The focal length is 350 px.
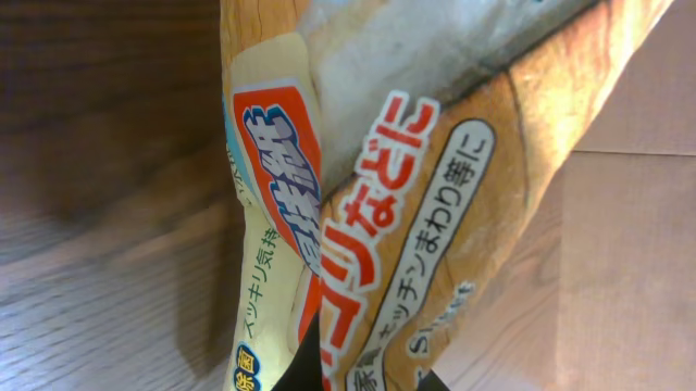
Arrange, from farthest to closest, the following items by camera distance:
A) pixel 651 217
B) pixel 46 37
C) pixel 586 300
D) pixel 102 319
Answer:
pixel 586 300, pixel 651 217, pixel 102 319, pixel 46 37

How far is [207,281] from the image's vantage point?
0.522ft

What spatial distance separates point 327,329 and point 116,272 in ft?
0.358

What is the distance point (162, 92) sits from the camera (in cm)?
13.7

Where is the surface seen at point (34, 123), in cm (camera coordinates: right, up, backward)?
(-10.1, 2.3, -11.3)

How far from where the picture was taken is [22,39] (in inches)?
4.30

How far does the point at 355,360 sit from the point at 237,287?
0.386 feet

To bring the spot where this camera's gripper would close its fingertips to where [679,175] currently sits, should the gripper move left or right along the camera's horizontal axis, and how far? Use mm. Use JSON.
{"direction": "right", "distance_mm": 376}

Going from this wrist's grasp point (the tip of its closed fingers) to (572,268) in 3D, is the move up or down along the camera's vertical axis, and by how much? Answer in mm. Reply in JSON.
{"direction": "down", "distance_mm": 71}

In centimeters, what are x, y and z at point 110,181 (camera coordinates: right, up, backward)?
(-8.7, 0.4, -12.9)

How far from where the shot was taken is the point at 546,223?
450 mm

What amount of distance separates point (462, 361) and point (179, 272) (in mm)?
292

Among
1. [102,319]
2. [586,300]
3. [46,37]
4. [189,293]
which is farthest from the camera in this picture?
[586,300]

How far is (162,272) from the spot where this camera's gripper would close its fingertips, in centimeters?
9.1

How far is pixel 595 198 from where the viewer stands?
1.482 ft

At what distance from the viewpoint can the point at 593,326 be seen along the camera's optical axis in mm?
501

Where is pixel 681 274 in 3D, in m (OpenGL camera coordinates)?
(0.402, -0.096, -0.418)

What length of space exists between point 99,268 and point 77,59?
0.245 feet

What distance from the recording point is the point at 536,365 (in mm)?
494

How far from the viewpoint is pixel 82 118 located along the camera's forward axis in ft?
0.398

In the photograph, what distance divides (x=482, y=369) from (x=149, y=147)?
38.2cm

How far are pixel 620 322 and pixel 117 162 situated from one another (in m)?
0.605

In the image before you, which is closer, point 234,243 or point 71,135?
point 71,135

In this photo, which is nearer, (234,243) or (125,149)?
(125,149)

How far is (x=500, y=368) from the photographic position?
40.6 centimetres

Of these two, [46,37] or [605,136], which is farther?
[605,136]

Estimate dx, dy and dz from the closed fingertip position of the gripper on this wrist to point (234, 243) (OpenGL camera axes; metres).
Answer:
(-0.052, 0.011, -0.071)
